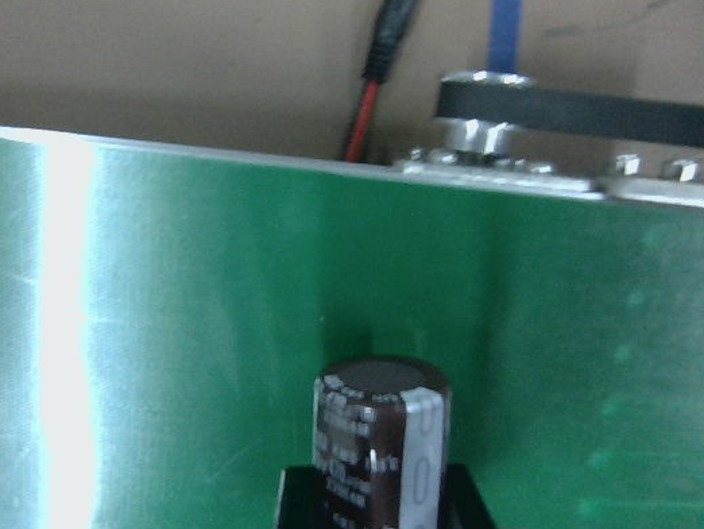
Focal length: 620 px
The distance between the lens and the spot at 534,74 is 0.214 meters.
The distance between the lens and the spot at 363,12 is 0.208 meters.
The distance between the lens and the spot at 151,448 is 0.166 meters.
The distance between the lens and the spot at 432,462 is 0.136 meters.
